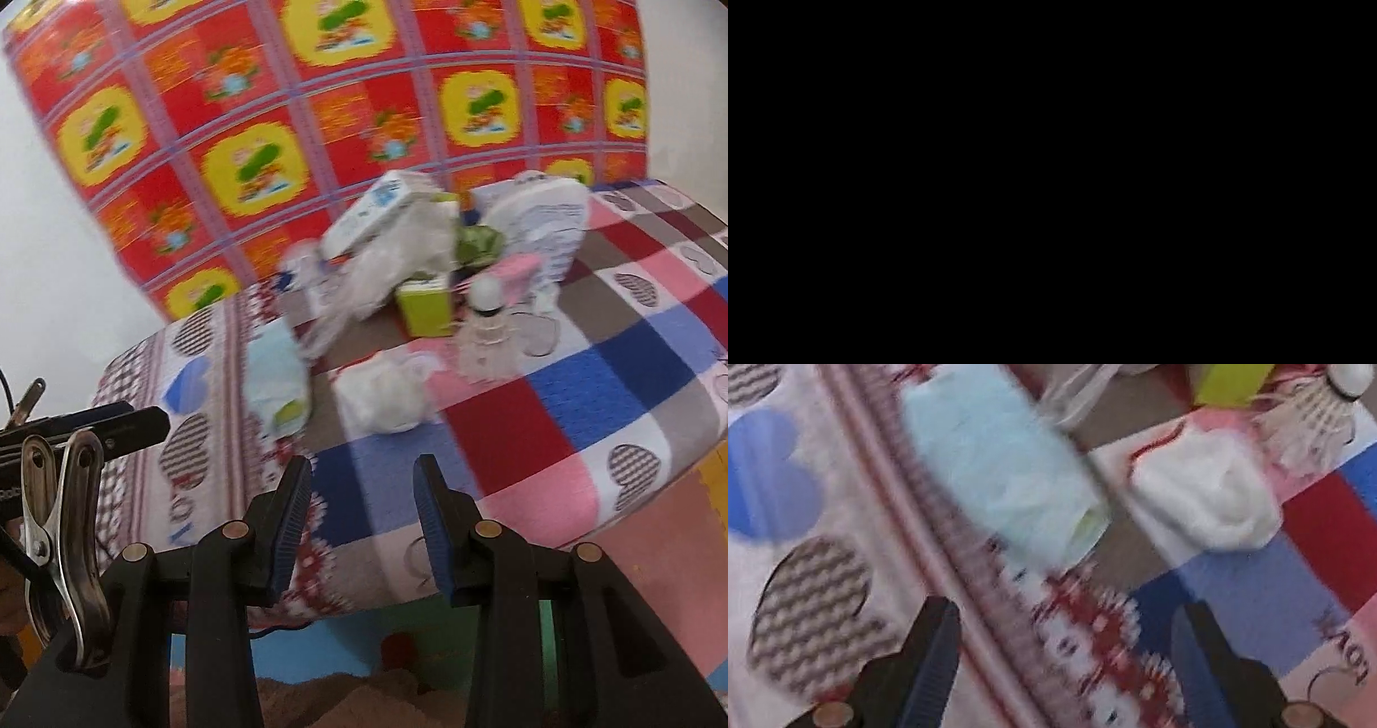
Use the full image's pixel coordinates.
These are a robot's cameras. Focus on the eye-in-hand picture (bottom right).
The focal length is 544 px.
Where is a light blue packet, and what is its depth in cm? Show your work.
Location: (997, 461)
Opposite edges: (930, 378), (1087, 557)
Size in pixels = sqrt((1087 - 930)^2 + (557 - 378)^2) = 238 px
True size: about 12.2 cm
Distance = focal length * true size / size in pixels = 544 * 12.2 / 238 = 27.9 cm
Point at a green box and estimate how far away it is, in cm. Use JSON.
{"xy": [1236, 372], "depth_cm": 30.7}
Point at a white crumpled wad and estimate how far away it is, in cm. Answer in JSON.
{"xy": [1209, 492], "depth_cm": 26.1}
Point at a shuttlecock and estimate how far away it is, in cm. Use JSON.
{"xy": [1324, 408], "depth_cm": 28.6}
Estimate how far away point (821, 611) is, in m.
0.222
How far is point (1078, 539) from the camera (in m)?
0.247
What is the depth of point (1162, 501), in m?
0.272
